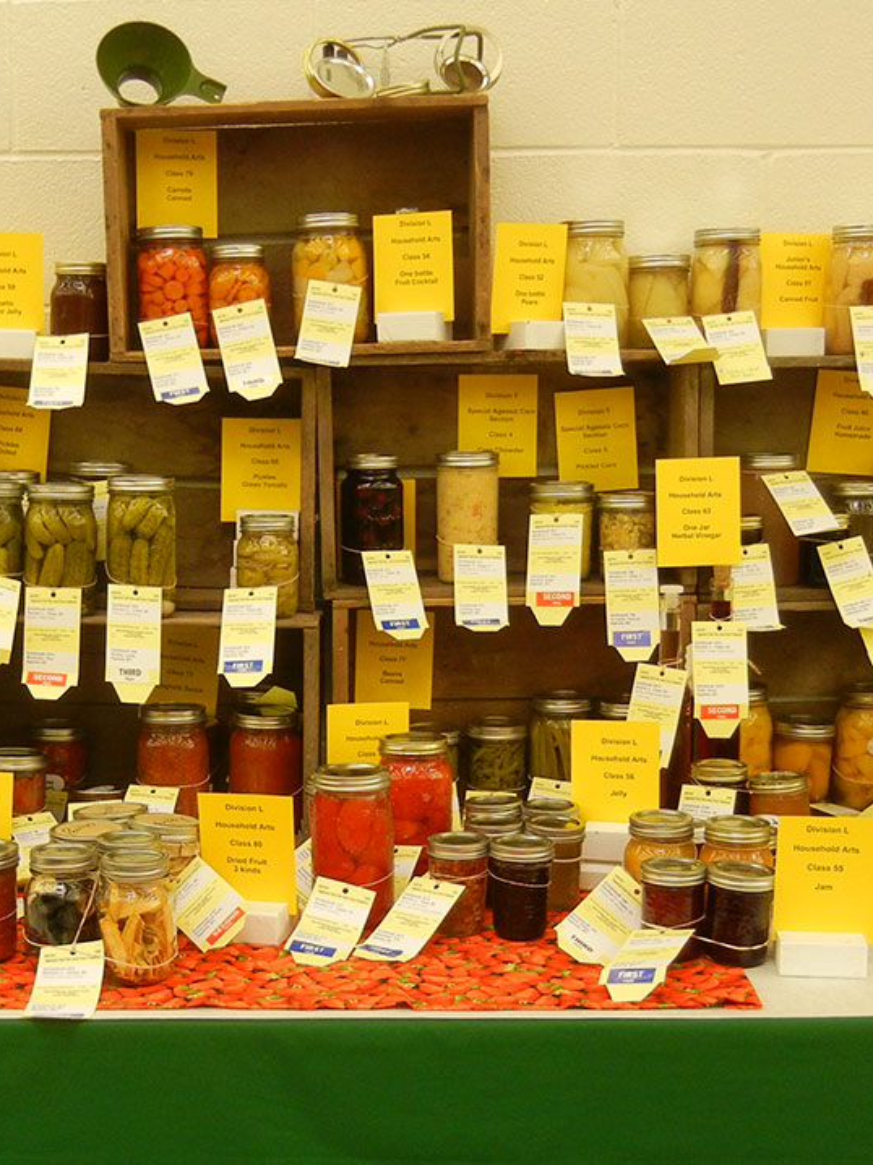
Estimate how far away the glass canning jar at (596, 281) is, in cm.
244.7
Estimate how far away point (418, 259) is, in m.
2.396
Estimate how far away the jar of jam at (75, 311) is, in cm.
243.8
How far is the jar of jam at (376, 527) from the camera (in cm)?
245.1
